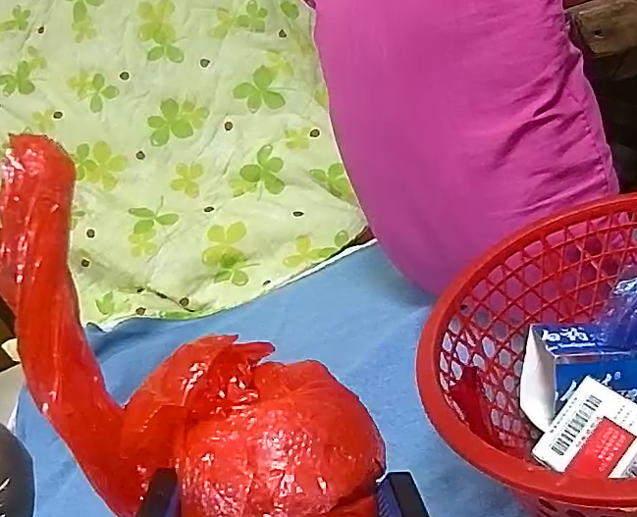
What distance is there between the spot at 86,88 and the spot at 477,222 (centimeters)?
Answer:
104 centimetres.
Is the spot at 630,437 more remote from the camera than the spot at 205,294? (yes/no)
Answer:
No.
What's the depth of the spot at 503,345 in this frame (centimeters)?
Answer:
37 centimetres.
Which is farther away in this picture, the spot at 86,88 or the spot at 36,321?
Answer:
The spot at 86,88.
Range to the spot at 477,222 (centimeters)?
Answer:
46 centimetres.
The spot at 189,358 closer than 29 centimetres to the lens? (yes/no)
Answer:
Yes.
